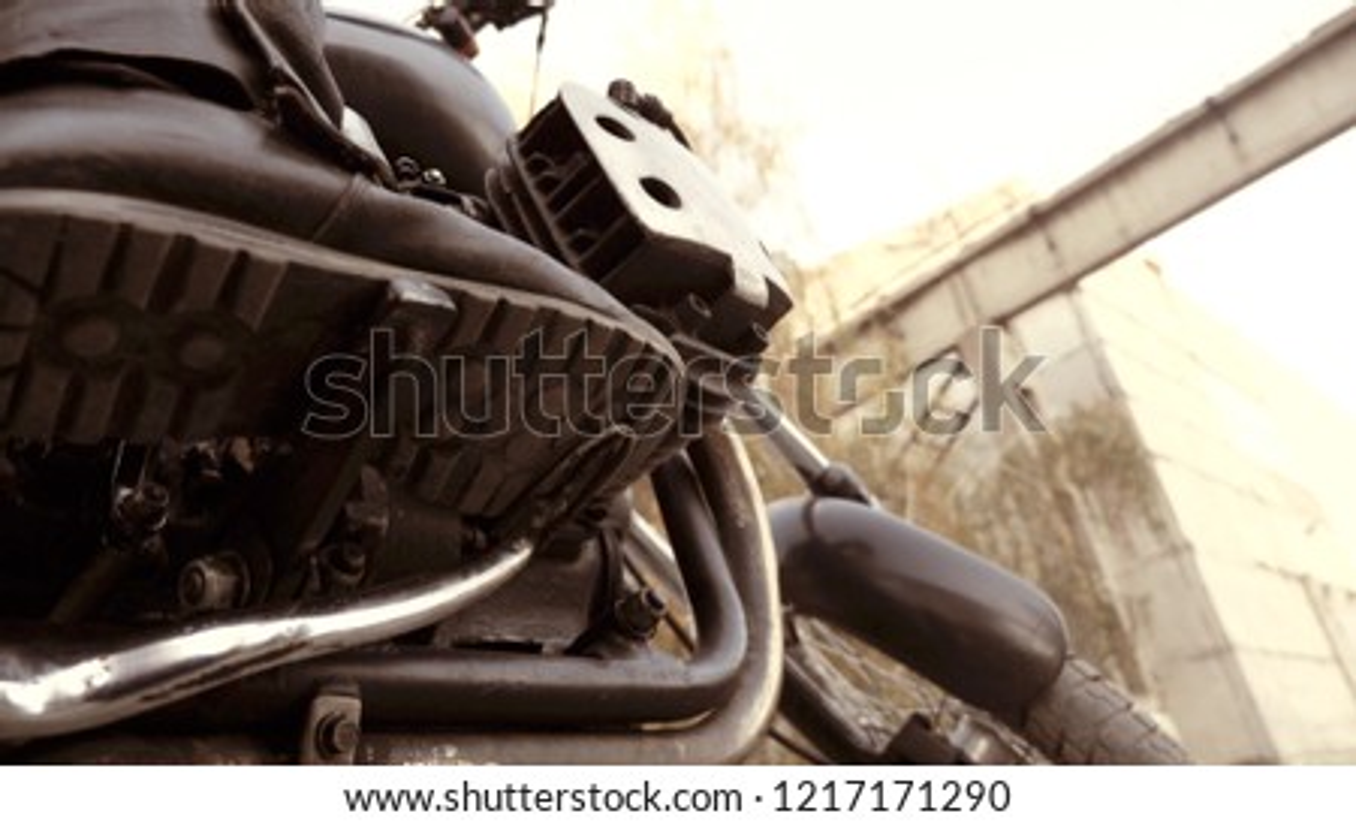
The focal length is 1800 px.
(1) Estimate, in the real 3D scene, the distance from the metal pipe at pixel (531, 676) to the black plastic cover at pixel (920, 601). No need to be exact. Write numbers in words.
Solution: sixty centimetres
(2) Tell which is farther away: the black plastic cover at pixel (920, 601) or the metal pipe at pixel (531, 676).
Solution: the black plastic cover
(3) Is point (372, 342) more than 50 centimetres from where the picture was taken?
Solution: yes
(4) Compute the depth of point (516, 305) in camera coordinates. No need to be exact. Write numbers in words.
Solution: one hundred nine centimetres
(5) What is the direct line distance between point (516, 305) and point (372, 342)? No need to be exact. Write numbers in words.
Solution: nine centimetres
(6) From the camera, how far is point (399, 119)? No need to be exact. Write numbers in words.
Solution: one hundred forty-four centimetres
(7) the depth at point (191, 520)? No need to be exact. Write numbers in words.
Solution: one hundred sixteen centimetres
